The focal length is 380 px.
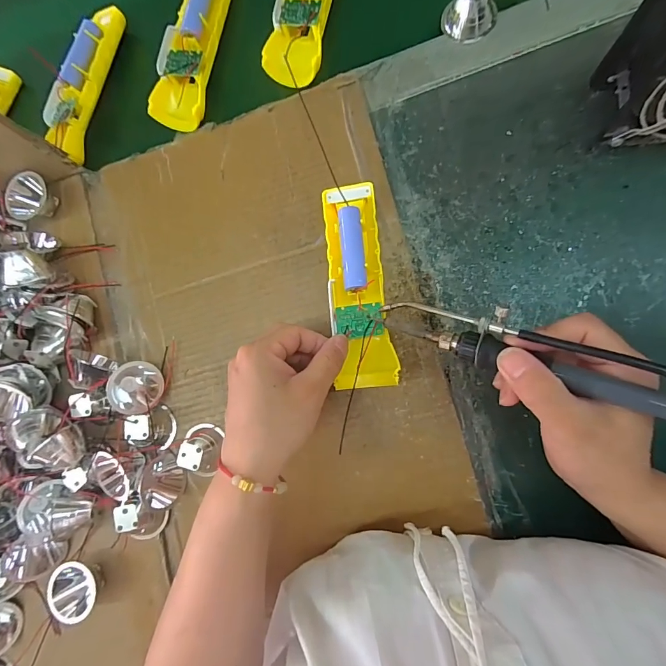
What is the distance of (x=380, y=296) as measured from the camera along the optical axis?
11.48 inches

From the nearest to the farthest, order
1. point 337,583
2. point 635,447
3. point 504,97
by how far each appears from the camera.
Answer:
point 635,447
point 337,583
point 504,97

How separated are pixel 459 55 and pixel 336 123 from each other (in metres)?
0.109

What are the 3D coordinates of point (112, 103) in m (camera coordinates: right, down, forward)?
(-0.212, -0.221, 0.365)

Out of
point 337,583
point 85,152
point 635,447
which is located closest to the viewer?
point 635,447

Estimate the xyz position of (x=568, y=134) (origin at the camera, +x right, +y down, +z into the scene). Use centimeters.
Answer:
(17.8, -15.0, 28.7)

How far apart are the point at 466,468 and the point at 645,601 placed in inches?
4.85

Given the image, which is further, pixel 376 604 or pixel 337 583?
pixel 337 583

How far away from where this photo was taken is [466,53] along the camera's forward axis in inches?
11.81

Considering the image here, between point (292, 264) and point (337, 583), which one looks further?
point (292, 264)

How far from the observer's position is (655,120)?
24.5 centimetres

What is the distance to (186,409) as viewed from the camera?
33.4 centimetres

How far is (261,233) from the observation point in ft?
1.084

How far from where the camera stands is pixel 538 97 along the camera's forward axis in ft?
0.946

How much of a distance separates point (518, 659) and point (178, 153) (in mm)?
417

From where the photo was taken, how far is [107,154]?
1.234 ft

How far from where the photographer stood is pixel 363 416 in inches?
12.23

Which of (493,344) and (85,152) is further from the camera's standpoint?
(85,152)

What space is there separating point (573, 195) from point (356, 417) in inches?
9.45

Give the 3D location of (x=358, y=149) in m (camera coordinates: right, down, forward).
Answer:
(0.021, -0.151, 0.312)

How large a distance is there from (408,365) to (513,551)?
141 mm

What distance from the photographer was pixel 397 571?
232mm

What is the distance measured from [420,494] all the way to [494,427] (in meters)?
0.079
